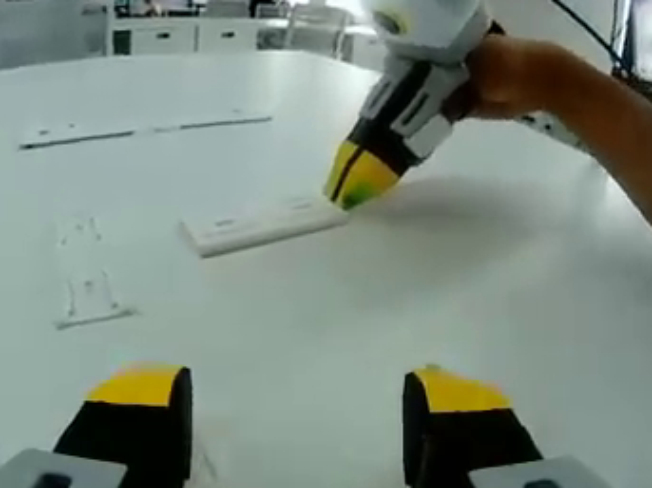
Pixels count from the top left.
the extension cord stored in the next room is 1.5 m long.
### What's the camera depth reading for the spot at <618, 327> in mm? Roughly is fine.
About 200 millimetres.

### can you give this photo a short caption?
a hand-held gripper with a yellow tip reaches for a white piece on a white table.

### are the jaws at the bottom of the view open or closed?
they're open, with a wide gap between them.

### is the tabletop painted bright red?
no, it's white

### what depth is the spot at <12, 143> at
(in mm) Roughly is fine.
About 300 millimetres.

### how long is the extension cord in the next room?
the extension cord is 1.5 m long.

